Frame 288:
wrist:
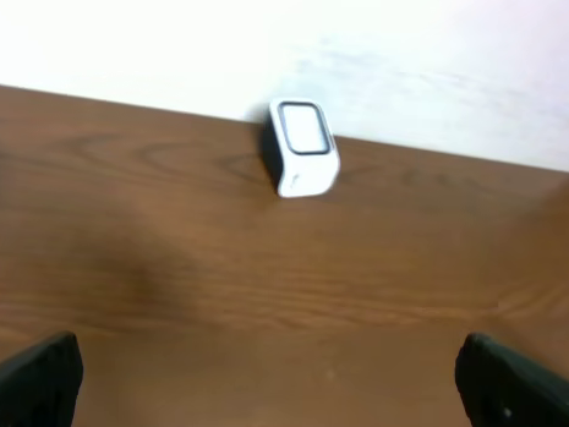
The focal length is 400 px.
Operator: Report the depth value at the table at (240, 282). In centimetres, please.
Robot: 45.1 cm
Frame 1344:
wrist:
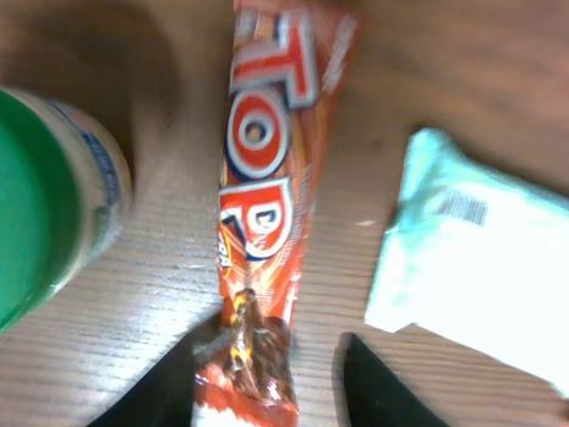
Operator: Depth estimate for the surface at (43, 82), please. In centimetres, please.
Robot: 15.0 cm
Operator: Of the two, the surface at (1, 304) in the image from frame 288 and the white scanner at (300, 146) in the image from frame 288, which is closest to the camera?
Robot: the surface at (1, 304) in the image from frame 288
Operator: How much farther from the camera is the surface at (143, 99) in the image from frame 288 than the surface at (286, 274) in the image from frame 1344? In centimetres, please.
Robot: 41.2 cm
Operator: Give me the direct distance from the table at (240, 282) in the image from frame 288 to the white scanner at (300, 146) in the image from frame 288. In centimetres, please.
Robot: 20.3 cm
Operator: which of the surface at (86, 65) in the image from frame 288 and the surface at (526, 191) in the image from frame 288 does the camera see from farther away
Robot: the surface at (526, 191) in the image from frame 288
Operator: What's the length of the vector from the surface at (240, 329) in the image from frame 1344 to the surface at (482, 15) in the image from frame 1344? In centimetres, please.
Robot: 16.1 cm
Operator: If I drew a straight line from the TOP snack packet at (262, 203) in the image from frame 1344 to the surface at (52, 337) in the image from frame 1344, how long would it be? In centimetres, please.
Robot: 11.4 cm
